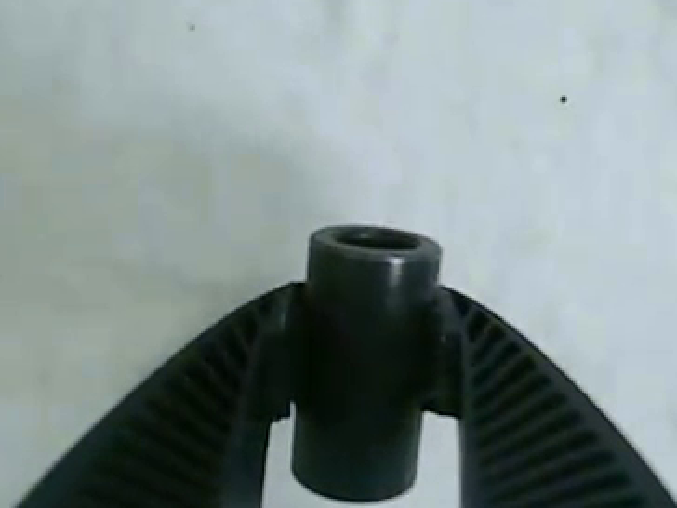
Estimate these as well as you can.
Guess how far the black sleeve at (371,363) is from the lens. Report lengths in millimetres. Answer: Looks like 119 mm.
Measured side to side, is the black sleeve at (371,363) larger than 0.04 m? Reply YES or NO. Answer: NO
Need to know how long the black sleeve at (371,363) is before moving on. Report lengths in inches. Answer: I make the black sleeve at (371,363) about 1.6 in.
